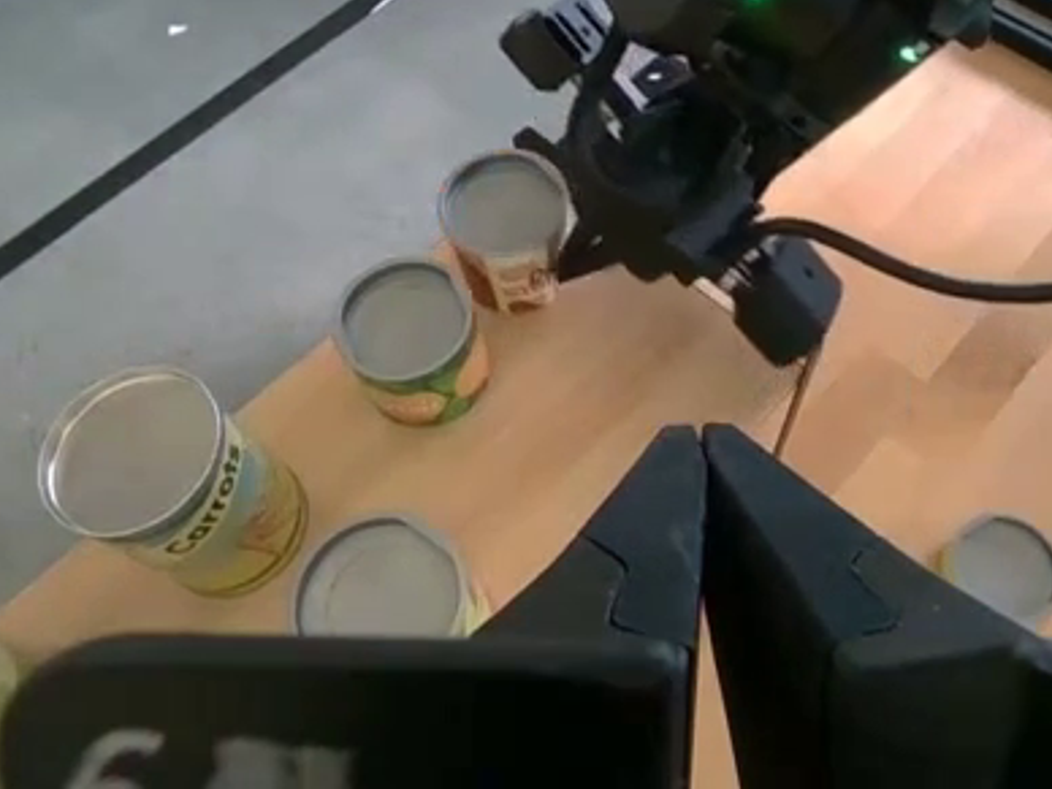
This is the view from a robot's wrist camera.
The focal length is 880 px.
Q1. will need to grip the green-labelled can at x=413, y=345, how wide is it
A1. 5.9 cm

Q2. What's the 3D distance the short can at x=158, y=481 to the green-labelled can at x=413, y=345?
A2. 11.9 cm

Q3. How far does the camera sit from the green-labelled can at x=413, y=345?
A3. 40.2 cm

